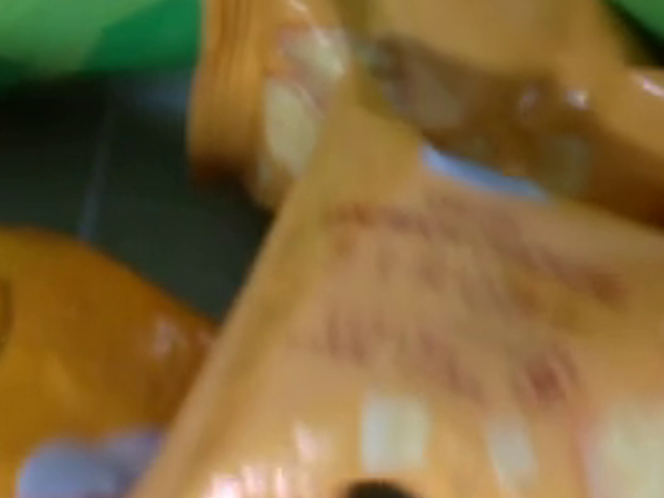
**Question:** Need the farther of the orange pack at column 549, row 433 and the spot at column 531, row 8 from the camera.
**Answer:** spot at column 531, row 8

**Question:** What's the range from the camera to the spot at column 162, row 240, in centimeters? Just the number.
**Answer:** 25.8

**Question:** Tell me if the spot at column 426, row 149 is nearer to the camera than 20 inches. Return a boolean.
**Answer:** True

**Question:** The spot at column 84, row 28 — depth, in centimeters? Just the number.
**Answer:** 24.1

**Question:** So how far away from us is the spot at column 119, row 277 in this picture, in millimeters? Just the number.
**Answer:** 215

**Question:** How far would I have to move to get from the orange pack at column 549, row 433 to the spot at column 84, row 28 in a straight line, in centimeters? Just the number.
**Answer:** 11.1

